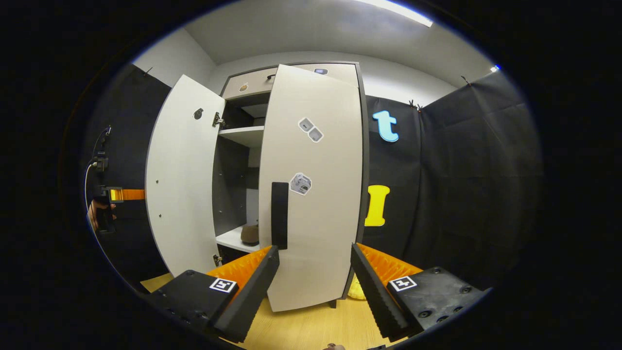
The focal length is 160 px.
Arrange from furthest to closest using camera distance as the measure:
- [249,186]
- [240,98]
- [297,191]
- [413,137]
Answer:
[413,137], [249,186], [240,98], [297,191]

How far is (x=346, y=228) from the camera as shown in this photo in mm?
394

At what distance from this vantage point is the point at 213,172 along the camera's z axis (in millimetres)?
470

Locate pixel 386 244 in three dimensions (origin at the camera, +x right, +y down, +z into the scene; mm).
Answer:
(579, 576, 997)

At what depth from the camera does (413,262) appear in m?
0.850

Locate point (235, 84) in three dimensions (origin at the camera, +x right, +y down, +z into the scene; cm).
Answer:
(-30.3, -43.0, 44.9)

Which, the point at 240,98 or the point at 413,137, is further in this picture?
the point at 413,137

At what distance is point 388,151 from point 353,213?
77.4 cm

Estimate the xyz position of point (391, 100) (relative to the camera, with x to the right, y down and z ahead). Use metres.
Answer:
(0.615, -0.682, 0.927)

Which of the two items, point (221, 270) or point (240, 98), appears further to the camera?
point (240, 98)

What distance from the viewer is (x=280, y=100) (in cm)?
34.5

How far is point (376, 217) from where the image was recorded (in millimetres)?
1011

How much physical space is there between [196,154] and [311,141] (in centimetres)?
35.8

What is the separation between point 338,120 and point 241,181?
54.3 cm

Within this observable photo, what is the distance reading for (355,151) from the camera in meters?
0.395

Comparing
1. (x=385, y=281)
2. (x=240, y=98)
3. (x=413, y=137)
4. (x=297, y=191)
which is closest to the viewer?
(x=385, y=281)

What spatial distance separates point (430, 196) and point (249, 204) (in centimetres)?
116.4

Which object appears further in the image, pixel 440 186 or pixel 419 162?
pixel 419 162

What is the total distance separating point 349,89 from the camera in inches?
15.43

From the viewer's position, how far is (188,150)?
337 mm

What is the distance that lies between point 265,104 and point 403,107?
1006 mm

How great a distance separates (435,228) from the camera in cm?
75.6

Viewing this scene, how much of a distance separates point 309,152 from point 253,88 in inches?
14.75
